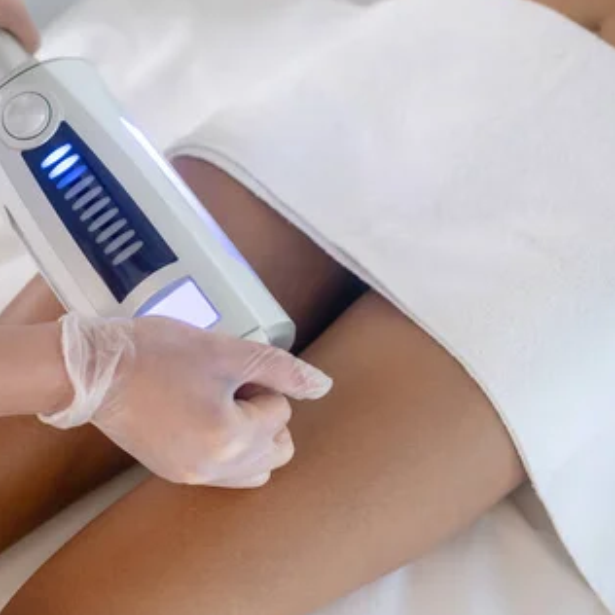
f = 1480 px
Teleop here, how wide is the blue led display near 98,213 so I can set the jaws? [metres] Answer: The real-world width of the blue led display near 98,213 is close to 0.043 m.
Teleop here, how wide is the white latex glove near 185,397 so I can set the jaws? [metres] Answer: The real-world width of the white latex glove near 185,397 is close to 0.091 m.
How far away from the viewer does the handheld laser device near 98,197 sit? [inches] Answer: The distance between the lens and the handheld laser device near 98,197 is 36.1 in.
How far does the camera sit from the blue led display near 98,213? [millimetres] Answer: The estimated depth of the blue led display near 98,213 from the camera is 912 mm.
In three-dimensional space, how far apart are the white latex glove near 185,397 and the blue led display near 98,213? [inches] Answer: The white latex glove near 185,397 and the blue led display near 98,213 sit about 5.0 in from each other.
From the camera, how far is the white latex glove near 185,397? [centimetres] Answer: Along the camera's viewing axis, the white latex glove near 185,397 is 88.4 cm out.
